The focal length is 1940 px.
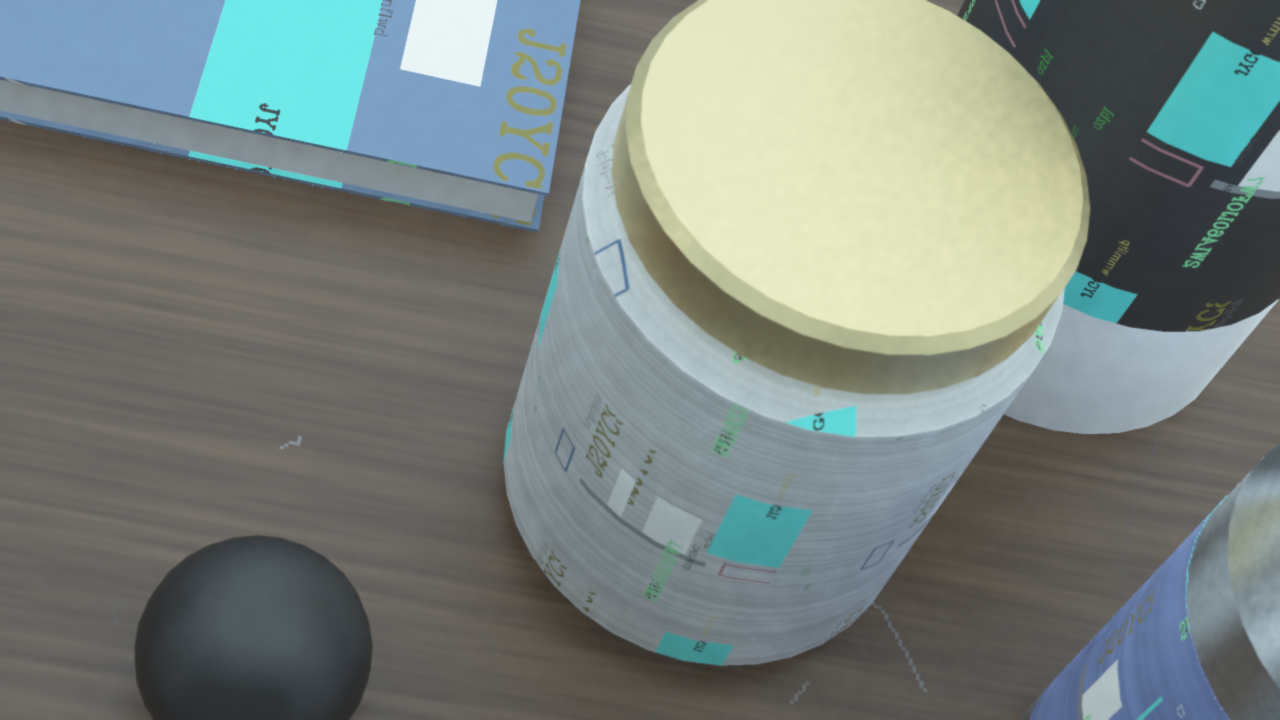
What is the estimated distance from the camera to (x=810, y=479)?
1.002 ft

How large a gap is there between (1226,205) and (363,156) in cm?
17.2

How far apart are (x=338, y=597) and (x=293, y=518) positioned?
0.049 meters

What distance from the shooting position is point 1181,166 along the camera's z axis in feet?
1.136

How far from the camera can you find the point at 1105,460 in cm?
41.6

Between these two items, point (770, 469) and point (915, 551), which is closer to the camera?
point (770, 469)

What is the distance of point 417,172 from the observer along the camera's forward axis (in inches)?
16.02

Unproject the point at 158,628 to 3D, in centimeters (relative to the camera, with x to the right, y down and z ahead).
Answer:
(-7.9, 4.4, 31.6)

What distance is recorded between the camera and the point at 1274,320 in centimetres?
44.8

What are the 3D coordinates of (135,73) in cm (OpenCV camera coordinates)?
(-10.4, -5.9, 40.0)

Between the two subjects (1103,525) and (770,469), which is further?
(1103,525)

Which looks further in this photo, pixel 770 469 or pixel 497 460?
pixel 497 460

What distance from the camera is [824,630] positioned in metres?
0.363

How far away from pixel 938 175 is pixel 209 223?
0.169 meters

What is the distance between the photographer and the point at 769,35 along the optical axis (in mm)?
309

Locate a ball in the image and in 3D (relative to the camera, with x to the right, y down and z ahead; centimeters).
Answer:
[253, 636], at (-6.2, 4.4, 31.1)

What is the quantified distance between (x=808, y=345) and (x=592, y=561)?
0.084 m

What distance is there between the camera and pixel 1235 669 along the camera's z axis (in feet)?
0.930
